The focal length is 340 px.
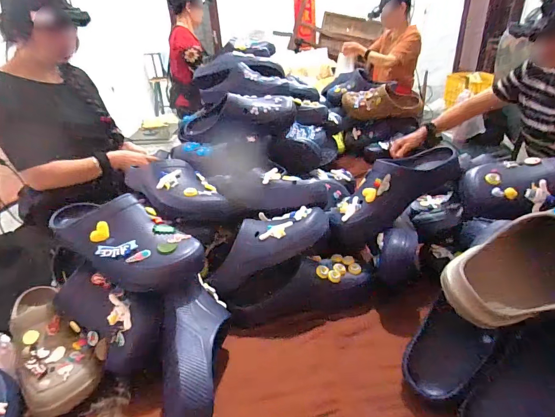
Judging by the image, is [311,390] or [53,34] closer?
[311,390]

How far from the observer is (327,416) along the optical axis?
46.4cm

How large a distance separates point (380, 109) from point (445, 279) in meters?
0.929

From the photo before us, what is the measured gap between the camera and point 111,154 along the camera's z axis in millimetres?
1137

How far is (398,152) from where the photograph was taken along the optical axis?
3.773 feet

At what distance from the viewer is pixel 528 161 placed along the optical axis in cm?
61.2

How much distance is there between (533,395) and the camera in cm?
41.7

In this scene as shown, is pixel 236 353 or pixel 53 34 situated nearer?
pixel 236 353

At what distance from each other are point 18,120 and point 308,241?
3.488ft

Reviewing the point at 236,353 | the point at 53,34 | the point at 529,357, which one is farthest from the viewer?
the point at 53,34

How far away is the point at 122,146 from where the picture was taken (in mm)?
1281

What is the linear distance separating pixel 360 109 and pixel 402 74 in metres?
0.982

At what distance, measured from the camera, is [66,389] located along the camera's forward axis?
489mm

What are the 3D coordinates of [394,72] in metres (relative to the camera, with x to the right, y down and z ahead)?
(0.693, -0.801, 2.010)

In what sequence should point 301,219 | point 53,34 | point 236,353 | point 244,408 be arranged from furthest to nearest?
point 53,34, point 301,219, point 236,353, point 244,408

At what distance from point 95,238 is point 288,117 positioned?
0.531m

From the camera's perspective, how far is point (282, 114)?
852 mm

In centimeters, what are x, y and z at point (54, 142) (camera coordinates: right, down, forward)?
(-75.4, -22.3, 117.9)

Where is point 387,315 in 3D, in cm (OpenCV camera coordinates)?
(19.3, 18.7, 59.6)

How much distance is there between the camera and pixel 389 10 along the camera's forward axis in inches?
76.62

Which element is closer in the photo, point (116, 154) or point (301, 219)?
point (301, 219)

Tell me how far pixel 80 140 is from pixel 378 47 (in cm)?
172.7

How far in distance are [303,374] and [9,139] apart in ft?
3.827
